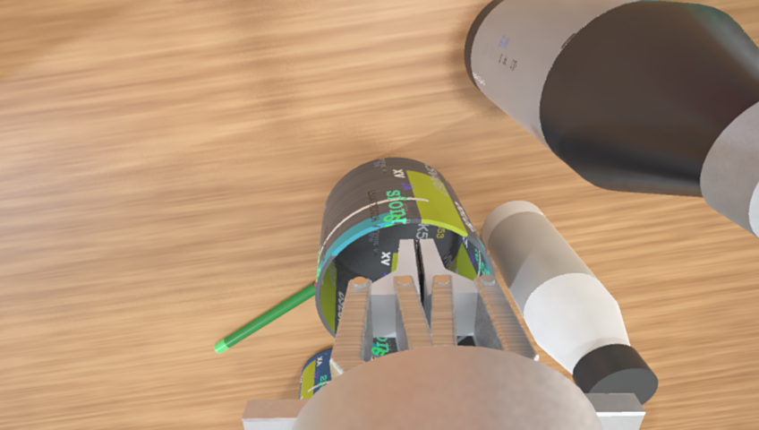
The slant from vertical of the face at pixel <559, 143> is 0°.
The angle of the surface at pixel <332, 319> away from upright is 0°.
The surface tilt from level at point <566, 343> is 72°.
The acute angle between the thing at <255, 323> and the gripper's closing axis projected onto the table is 33°.
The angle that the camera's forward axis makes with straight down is 30°.
